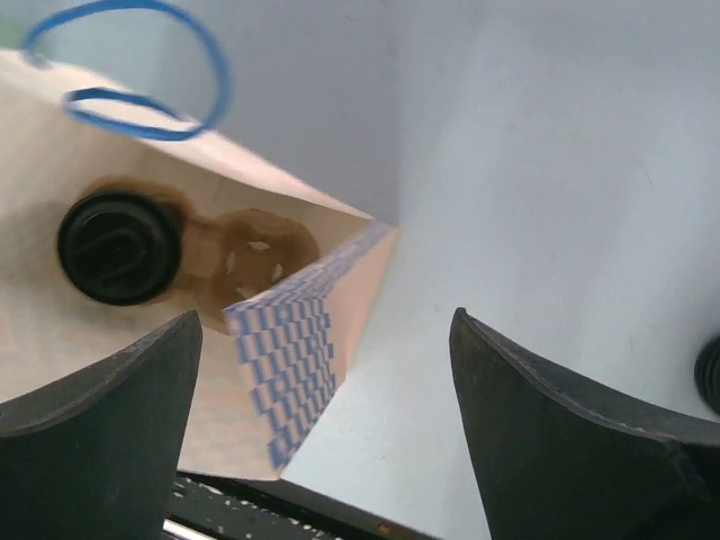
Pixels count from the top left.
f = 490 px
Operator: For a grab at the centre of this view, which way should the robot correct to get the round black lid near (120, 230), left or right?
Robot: left
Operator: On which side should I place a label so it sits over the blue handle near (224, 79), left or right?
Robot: left
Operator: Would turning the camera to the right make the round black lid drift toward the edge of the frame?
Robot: yes
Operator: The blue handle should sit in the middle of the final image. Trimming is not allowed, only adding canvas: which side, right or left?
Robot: left
